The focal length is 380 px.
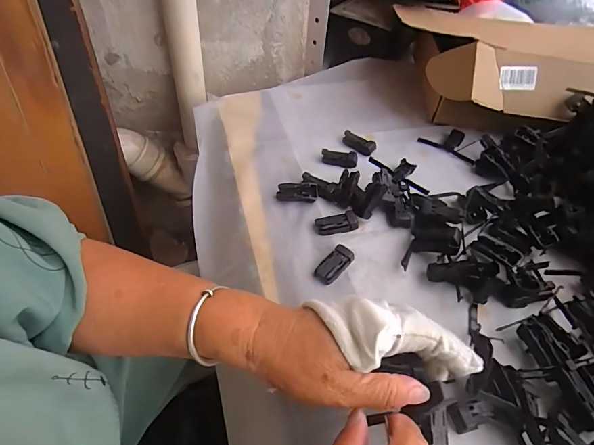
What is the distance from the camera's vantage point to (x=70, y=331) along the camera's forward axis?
268 millimetres

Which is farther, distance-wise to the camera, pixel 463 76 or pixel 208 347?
pixel 463 76

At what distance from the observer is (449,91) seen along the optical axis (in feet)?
1.731

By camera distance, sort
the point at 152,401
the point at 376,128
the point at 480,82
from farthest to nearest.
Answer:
the point at 376,128
the point at 480,82
the point at 152,401

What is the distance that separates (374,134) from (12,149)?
1.880 ft

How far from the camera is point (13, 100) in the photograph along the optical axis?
0.571 m

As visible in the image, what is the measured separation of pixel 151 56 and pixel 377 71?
15.40 inches

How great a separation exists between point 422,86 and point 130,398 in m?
0.624

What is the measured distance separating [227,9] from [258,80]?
13.1 cm

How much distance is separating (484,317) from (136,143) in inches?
24.62

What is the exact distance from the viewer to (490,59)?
1.647 feet

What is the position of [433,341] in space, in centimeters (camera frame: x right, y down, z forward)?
(8.8, 7.7, 24.5)

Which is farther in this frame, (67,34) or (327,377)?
(67,34)

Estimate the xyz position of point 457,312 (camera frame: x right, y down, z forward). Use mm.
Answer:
(154, 86, 368)

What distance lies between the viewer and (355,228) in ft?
1.416

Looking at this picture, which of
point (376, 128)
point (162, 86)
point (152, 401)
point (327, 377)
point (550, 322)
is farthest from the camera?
point (162, 86)

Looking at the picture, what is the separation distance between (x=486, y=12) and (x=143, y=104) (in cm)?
66.7

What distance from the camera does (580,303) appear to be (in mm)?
366

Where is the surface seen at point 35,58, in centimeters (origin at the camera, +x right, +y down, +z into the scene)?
(-36.4, -22.8, 53.2)

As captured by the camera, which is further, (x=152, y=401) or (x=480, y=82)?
(x=480, y=82)

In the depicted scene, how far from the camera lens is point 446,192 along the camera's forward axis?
47.1 cm

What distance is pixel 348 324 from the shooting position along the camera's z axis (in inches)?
9.46

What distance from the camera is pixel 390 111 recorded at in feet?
1.977
